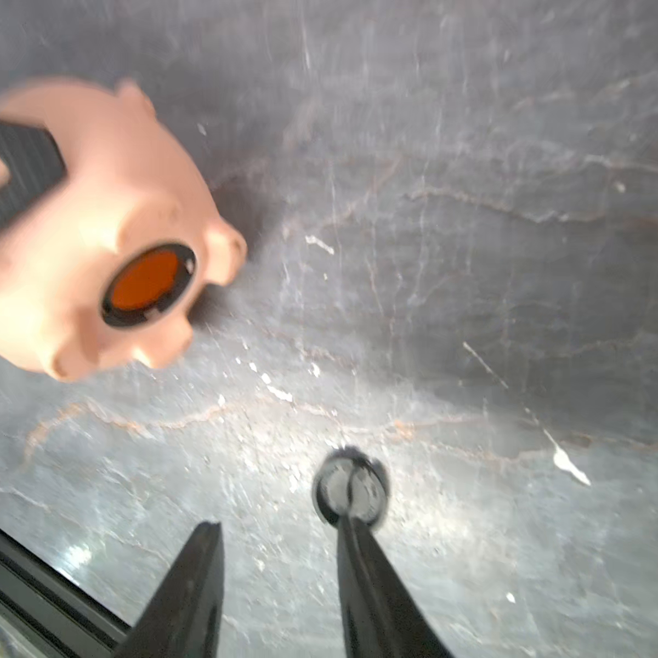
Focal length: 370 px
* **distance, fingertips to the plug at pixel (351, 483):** 0.093m.
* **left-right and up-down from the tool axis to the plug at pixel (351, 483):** 0.030m right, then 0.056m down.
